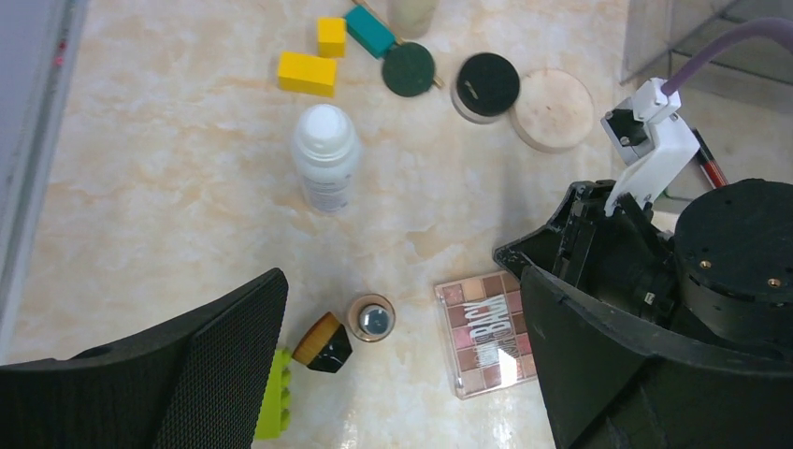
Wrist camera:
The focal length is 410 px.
Operator: If this image were shown on a transparent display and viewed from its back, is the white bottle at [325, 142] to the right or left of the beige disc at [552, 112]? Return JSON.
Robot: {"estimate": "right"}
Operator: Using a depth slice that isolates whichever of the white bottle at [325, 142] and the beige disc at [552, 112] is nearer, would the slice exclude the beige disc at [552, 112]? Return JSON.
Robot: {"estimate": "yes"}
Operator: Taking rightward in the camera view as positive, is the sideways position of the beige disc at [552, 112] minus that of the gripper negative or positive? Return JSON.
Robot: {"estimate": "positive"}
Operator: If a second camera were placed far out along the first camera's view direction, facing back at it, which object would it see as closer, the beige disc at [552, 112] or the white bottle at [325, 142]? Return JSON.
Robot: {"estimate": "the beige disc"}
